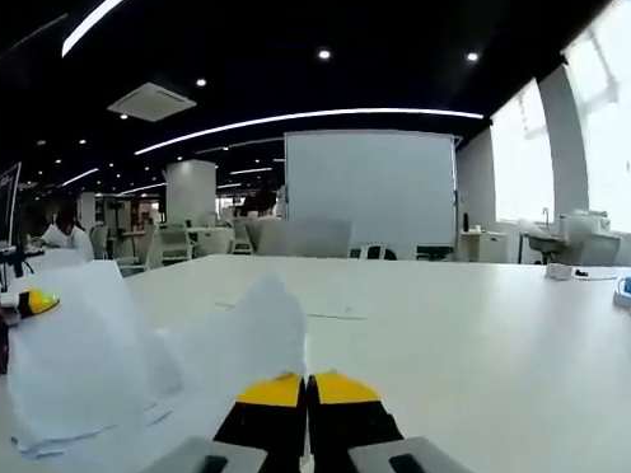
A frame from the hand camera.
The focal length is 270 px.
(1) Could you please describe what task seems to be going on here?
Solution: The grippers seem to be handling a thin white sheet, perhaps paper or cloth, over the table.
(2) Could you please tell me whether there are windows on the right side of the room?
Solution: Yes, there are bright windows on the right side.
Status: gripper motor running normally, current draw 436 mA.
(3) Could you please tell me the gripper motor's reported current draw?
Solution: 436 mA
(4) How far away from the viewer does the large white screen at (370, 188) sit, in m? Number only.
Solution: 1.31
(5) please estimate depth for the spot at pixel (186, 179)
I need it in m. Number only.
Solution: 4.92
(6) Could you work out the distance between the white table at (498, 379) and the spot at pixel (512, 270), in m? Number only.
Solution: 0.74
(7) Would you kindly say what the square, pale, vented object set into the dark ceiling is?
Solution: An air conditioning vent.
(8) How far into the scene is the white table at (498, 379), counting from the camera, in m? Number only.
Solution: 0.22
